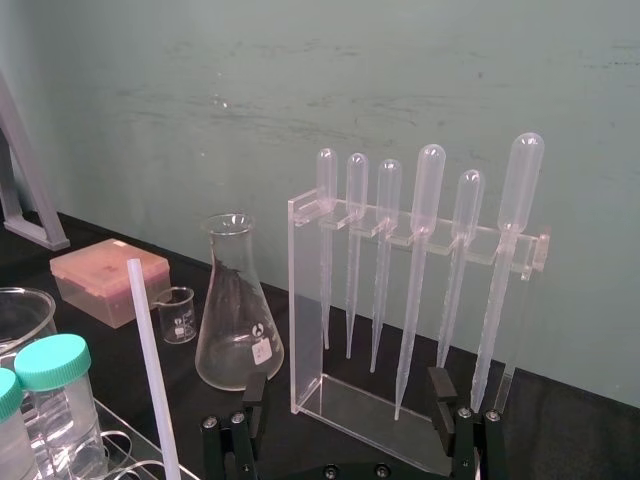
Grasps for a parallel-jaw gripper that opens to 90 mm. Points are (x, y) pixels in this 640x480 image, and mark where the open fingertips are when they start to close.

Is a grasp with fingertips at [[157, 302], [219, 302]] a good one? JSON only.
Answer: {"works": false, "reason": "slips"}

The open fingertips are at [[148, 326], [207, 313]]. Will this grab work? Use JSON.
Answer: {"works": true}

